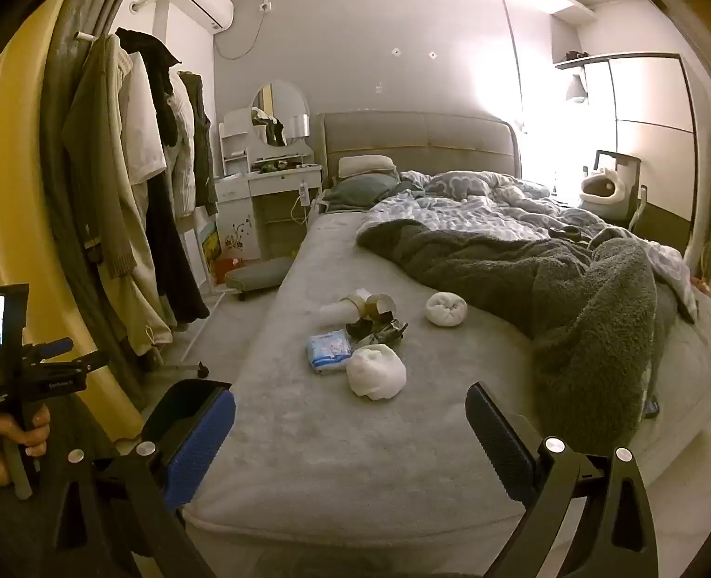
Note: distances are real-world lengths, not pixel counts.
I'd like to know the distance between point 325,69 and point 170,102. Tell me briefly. Between point 325,69 and point 170,102, the distance is 138.7 cm.
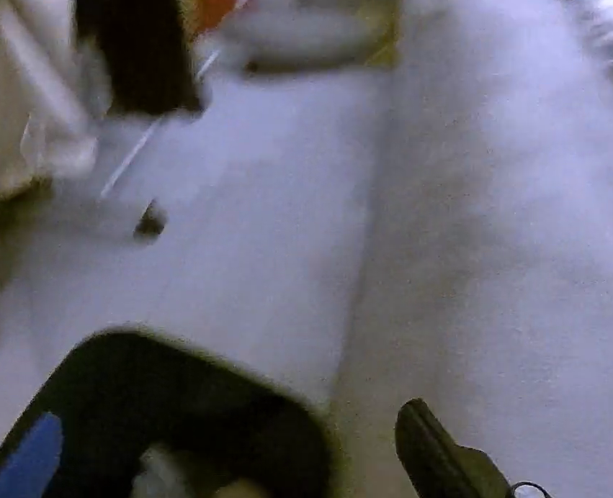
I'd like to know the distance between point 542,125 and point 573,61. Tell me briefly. Between point 542,125 and point 573,61, the distance is 21.5 cm.
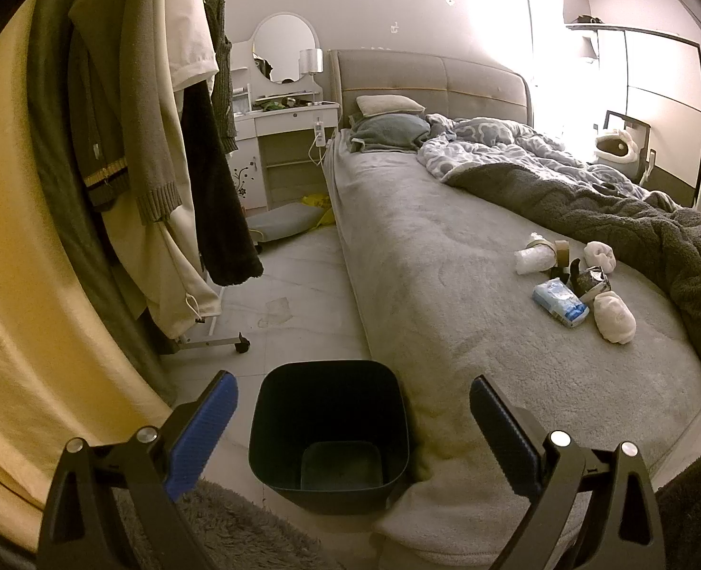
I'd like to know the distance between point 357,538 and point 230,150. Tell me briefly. Between point 357,538 and point 230,150, the distance is 124.7 cm.
